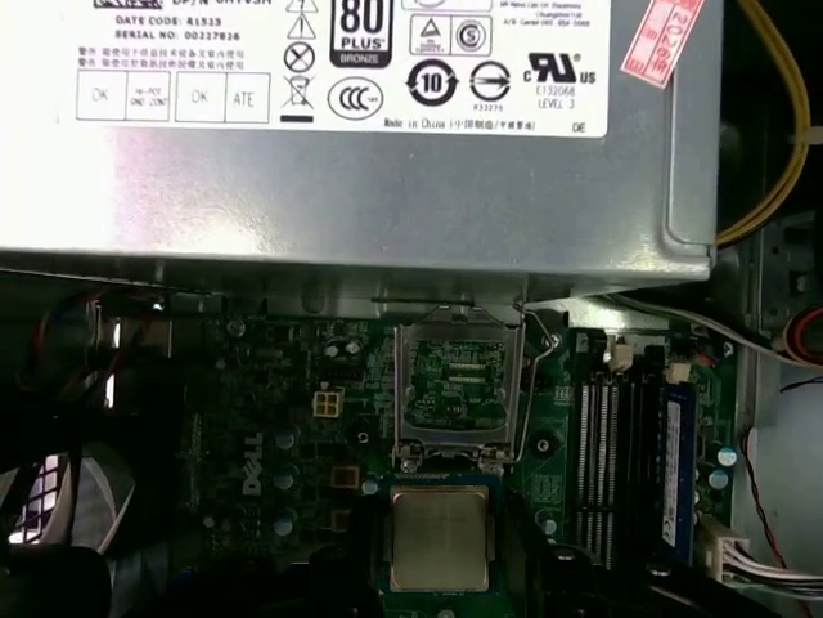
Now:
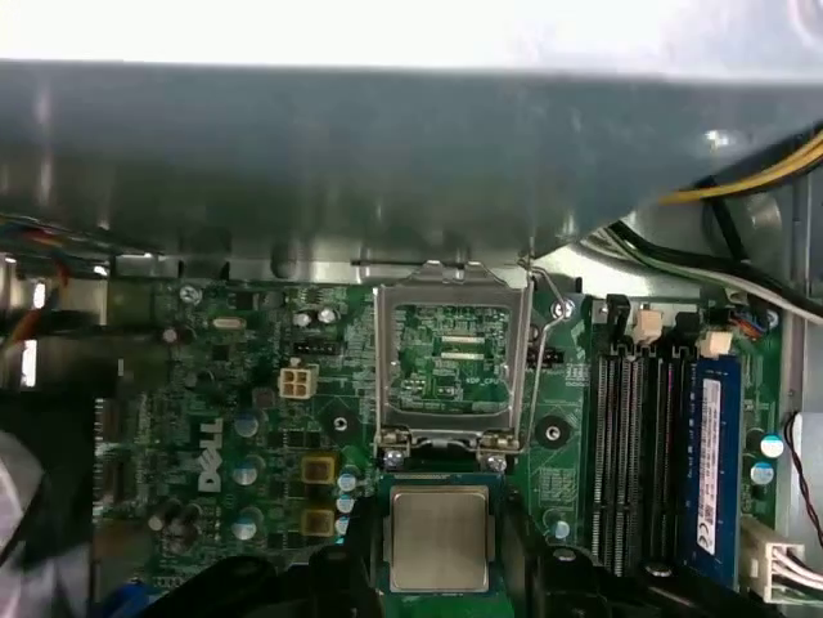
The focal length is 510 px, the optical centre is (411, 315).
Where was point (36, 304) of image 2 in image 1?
[115, 340]
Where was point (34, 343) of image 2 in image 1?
[114, 373]
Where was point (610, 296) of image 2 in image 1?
[590, 331]
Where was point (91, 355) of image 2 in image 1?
[161, 384]
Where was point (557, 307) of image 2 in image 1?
[546, 340]
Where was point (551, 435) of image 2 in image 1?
[541, 447]
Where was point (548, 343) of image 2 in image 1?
[539, 369]
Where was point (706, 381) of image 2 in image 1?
[670, 403]
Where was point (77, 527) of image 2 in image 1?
[159, 525]
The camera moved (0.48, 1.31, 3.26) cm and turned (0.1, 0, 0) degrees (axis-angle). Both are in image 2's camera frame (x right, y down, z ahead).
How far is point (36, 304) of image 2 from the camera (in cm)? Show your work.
Same point in image 1: (115, 340)
Lens distortion: small
Without the rotation = (115, 340) rotated by (-0.1, 0, 0) degrees = (115, 341)
Disparity in x = 115 - 36 = 79 px
Pixels from centre = 115 - 411 = -296 px
Depth = (focal length × move right - pixels from centre × move ahead) / disparity = (510 × 0.48 - (-296) × 3.26) / 79 = (244.8 - (-964.96)) / 79 = 1209.76 / 79 = 15.3 cm
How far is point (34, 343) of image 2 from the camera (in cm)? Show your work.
Same point in image 1: (114, 373)
Lens distortion: small
Without the rotation = (114, 373) rotated by (-0.1, 0, 0) degrees = (114, 374)
Disparity in x = 114 - 34 = 80 px
Pixels from centre = 114 - 411 = -297 px
Depth = (focal length × move right - pixels from centre × move ahead) / disparity = (510 × 0.48 - (-297) × 3.26) / 80 = (244.8 - (-968.22)) / 80 = 1213.02 / 80 = 15.2 cm
